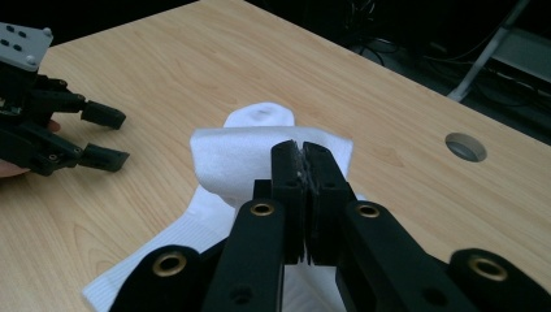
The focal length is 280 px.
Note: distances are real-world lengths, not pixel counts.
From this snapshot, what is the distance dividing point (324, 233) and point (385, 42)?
6.493 feet

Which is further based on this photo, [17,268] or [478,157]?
[478,157]

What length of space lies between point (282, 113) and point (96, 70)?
0.925 feet

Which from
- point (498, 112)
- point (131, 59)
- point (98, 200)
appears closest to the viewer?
point (98, 200)

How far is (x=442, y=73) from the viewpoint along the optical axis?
1639 mm

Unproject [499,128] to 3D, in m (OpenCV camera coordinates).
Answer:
(0.304, -0.038, 0.380)

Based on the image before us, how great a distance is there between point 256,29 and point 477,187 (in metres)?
0.42

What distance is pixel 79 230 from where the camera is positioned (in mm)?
250

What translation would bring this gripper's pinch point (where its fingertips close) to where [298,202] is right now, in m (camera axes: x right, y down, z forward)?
(-0.002, 0.006, -0.034)

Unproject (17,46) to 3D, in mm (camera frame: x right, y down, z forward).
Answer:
(-185, -79, 202)

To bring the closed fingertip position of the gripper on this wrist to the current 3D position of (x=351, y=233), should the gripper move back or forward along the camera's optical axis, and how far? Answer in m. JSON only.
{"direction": "back", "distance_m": 0.045}

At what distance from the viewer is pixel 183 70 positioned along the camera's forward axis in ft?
1.37

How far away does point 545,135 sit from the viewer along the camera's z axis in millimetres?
1420

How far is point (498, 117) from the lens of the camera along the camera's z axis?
58.53 inches

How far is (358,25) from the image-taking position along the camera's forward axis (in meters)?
1.64

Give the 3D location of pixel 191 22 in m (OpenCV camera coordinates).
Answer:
(-0.153, -0.245, 0.517)

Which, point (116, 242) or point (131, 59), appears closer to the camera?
point (116, 242)

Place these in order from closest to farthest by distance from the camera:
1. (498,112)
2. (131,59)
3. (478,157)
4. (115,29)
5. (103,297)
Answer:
(103,297) < (478,157) < (131,59) < (115,29) < (498,112)

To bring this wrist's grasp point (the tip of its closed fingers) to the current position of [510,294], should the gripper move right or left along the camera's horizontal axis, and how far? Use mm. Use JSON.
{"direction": "right", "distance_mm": 33}

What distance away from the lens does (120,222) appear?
257 mm

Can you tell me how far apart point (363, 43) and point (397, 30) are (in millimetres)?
199

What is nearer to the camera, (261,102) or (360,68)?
(261,102)

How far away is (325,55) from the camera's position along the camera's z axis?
0.47m

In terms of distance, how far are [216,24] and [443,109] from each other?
40.8cm

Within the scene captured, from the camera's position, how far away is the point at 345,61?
46.3 centimetres

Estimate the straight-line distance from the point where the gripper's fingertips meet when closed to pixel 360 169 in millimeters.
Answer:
221

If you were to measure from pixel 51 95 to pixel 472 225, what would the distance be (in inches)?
16.79
